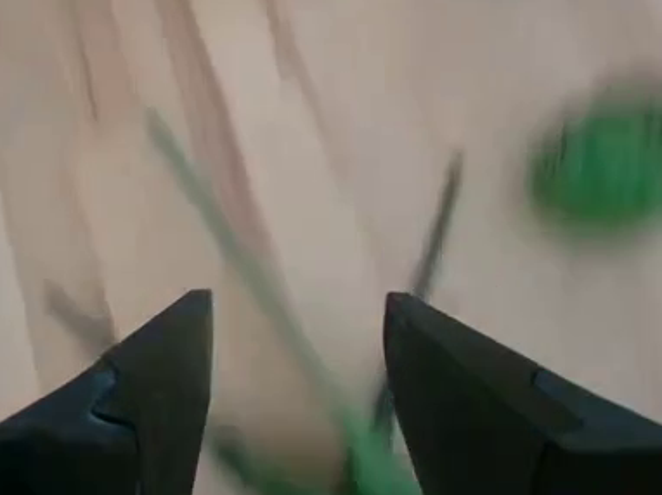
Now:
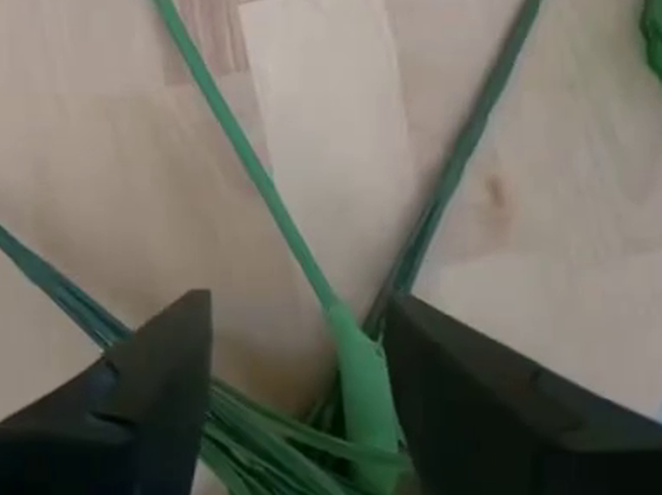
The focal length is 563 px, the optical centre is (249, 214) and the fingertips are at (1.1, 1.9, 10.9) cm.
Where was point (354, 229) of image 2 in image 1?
[352, 351]
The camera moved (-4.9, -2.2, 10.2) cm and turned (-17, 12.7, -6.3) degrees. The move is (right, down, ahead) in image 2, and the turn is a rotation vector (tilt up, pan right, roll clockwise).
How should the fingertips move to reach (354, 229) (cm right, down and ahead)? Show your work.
In image 1: (352, 351)
Lens distortion: small
Without the rotation = (352, 351) rotated by (17, -12.7, 6.3) degrees = (218, 184)
Disparity in x = 218 - 354 = -136 px
Pixels from centre = 218 - 249 = -31 px
Depth = (focal length · move right - pixels from centre · move ahead) / disparity = (563 · (-4.9) - (-31) · 10.2) / (-136) = (-2758.7 - (-316.2)) / (-136) = -2442.5 / (-136) = 18.0 cm
Right of the camera = (x - centre x) · depth / focal length = (354 - 249) · 18.0 / 563 = 3.4 cm
Down from the camera = (y - centre y) · depth / focal length = (229 - 214) · 18.0 / 563 = 0.5 cm
Offset = (right, down, depth) - fingertips = (3.4, 0.5, 18.0) - (1.1, 1.9, 10.9) = (2.3, -1.4, 7.1) cm
Between the fingers? no
